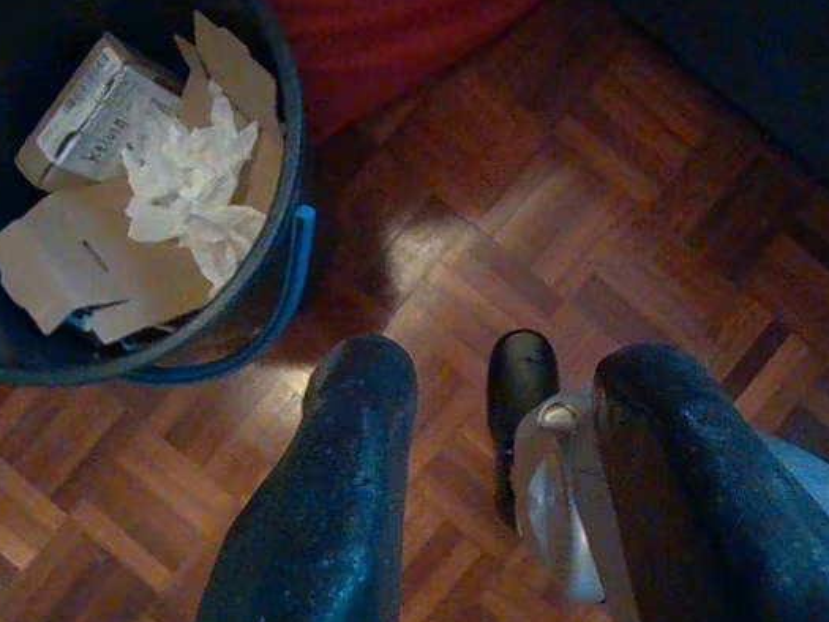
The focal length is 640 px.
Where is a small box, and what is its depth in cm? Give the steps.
Position in the image: (73, 147)
Edge pixels: (54, 190), (147, 60)
Apparent size = sqrt((147 - 54)^2 + (190 - 60)^2) = 160 px
Real size: about 13.1 cm
Distance = focal length * real size / apparent size = 640 * 13.1 / 160 = 52.4 cm
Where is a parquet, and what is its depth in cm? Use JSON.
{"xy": [561, 188], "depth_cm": 64.5}
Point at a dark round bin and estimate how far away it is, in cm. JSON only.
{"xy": [10, 84], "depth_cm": 47.9}
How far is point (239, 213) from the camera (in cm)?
49.4
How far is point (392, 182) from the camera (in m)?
0.650
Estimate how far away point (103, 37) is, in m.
0.484
